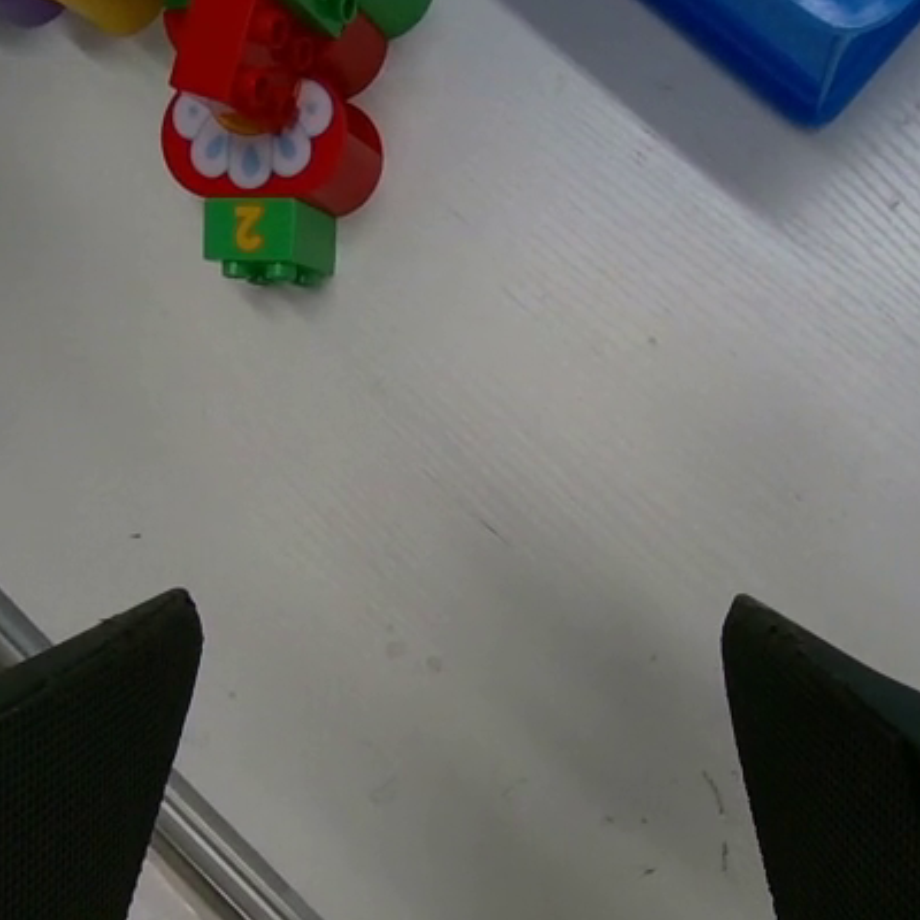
Q: If a hand at the photo's centre retreats from the green brick at pixel x=267, y=242, does it go left or right?
A: right
Q: If this image were displayed mirrored, would the part of the blue tray at pixel x=803, y=24 show up on the right or left half?
A: left
Q: If the green brick at pixel x=267, y=242 is the target, is a rightward correction in the camera view the wrong move?
A: yes
